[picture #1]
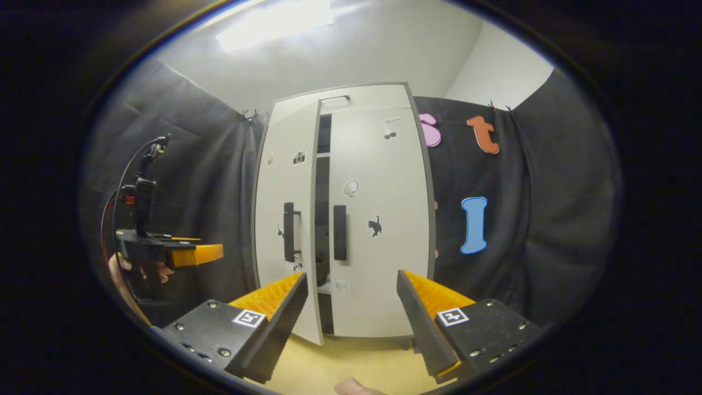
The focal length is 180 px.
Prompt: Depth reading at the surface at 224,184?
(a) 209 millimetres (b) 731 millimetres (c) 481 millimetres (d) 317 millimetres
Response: b

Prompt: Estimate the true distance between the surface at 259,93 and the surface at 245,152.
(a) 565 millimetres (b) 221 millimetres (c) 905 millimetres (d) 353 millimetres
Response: c

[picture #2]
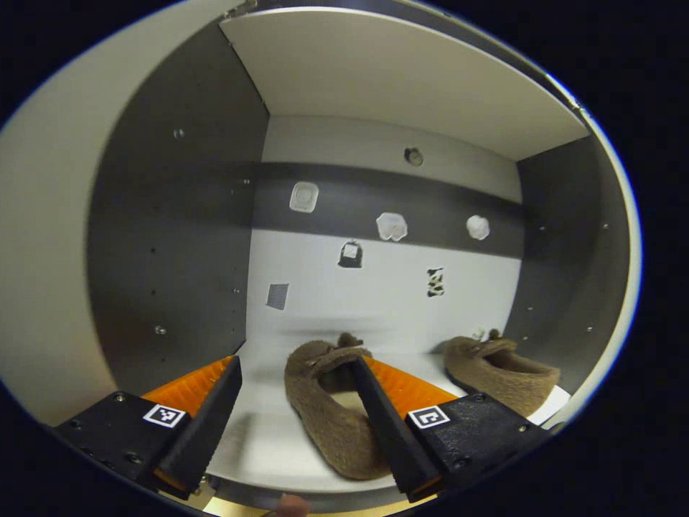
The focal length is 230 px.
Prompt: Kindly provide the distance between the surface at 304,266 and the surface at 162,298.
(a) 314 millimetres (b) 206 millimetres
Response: b

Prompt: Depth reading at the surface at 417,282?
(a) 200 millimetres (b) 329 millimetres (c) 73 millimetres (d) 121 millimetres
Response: b

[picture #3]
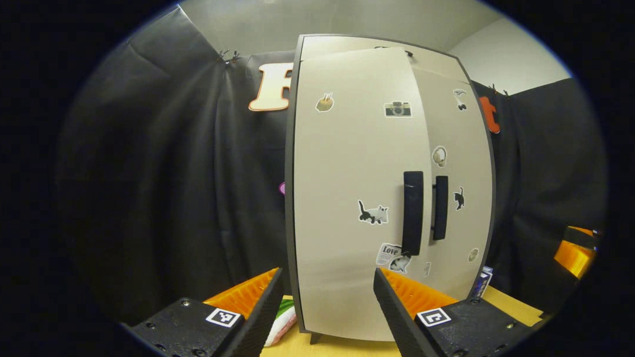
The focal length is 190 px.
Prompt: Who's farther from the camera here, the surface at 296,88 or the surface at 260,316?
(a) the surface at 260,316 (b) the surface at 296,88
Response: b

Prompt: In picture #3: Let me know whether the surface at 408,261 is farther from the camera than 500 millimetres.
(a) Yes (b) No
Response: b

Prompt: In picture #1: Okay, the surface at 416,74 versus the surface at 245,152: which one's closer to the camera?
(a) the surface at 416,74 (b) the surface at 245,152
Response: b

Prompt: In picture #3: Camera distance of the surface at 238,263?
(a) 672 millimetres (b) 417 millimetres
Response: a

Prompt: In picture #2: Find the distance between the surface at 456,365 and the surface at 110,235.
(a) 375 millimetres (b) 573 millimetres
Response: a

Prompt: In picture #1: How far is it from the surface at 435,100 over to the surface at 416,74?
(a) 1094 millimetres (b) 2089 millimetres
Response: a

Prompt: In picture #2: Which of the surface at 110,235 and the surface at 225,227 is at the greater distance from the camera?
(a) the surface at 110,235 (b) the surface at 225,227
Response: b

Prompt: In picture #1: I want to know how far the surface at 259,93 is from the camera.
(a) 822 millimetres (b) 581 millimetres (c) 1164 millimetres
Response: c

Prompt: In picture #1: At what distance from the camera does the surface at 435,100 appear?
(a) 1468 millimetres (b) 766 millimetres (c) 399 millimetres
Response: b

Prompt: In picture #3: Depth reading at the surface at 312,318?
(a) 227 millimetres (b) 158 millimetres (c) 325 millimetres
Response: c

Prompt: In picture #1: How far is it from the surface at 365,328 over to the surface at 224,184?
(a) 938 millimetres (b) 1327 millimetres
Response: a

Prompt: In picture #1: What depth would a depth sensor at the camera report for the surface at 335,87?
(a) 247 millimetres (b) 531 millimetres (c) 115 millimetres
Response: b

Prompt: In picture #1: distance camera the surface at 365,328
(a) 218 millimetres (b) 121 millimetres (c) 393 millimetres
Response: c

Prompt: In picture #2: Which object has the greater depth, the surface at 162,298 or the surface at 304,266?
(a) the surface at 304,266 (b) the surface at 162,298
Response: a

